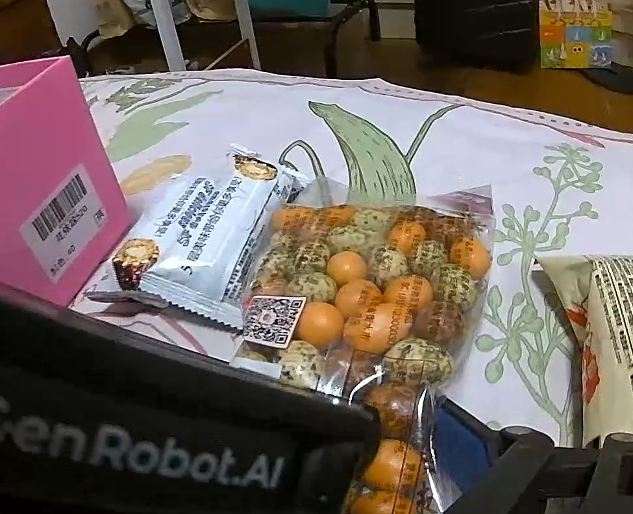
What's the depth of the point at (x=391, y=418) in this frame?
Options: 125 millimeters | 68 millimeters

125 millimeters

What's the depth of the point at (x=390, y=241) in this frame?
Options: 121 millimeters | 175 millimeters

175 millimeters

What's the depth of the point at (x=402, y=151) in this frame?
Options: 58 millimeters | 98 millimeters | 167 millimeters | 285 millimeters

285 millimeters

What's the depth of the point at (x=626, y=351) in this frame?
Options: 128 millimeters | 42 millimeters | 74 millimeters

128 millimeters

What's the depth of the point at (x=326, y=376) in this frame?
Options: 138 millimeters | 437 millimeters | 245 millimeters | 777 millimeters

138 millimeters

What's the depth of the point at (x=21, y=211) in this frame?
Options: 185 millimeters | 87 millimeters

185 millimeters

